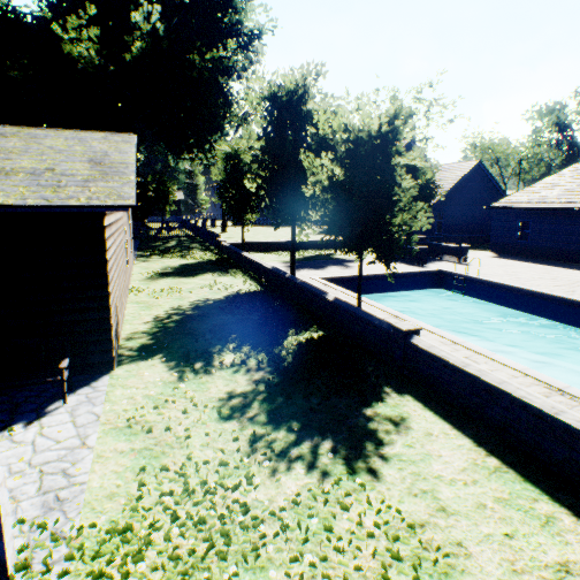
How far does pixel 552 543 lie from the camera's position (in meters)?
4.16

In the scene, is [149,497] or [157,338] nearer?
[149,497]

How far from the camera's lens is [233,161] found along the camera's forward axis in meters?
22.9

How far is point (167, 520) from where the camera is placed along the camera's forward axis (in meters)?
4.23

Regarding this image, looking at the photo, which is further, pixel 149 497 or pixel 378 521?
pixel 149 497

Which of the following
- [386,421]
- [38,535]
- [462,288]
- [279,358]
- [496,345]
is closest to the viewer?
[38,535]

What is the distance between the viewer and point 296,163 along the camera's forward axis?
14.6 meters

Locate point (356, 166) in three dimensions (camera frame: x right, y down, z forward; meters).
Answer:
(1.78, -3.38, 9.82)

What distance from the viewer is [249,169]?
49.0ft

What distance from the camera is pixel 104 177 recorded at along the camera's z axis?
22.8 ft

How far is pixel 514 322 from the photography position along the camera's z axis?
16.7 meters

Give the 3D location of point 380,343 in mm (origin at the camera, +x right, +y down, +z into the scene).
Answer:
(2092, 1213, 8739)

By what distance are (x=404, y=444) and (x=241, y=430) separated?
8.14 ft

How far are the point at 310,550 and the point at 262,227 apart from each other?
53712 mm

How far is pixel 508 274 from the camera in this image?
19463 mm

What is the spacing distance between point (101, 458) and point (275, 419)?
8.54ft

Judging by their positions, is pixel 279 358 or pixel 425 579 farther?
pixel 279 358

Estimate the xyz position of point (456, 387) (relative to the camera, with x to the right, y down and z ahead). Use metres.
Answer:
(2.92, 1.68, 6.70)

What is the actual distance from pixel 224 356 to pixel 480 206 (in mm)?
35987

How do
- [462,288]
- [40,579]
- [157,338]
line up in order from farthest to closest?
1. [462,288]
2. [157,338]
3. [40,579]

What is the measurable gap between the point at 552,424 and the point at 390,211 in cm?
596

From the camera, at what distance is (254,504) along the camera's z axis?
454cm

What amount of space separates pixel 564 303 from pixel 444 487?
13.3 metres
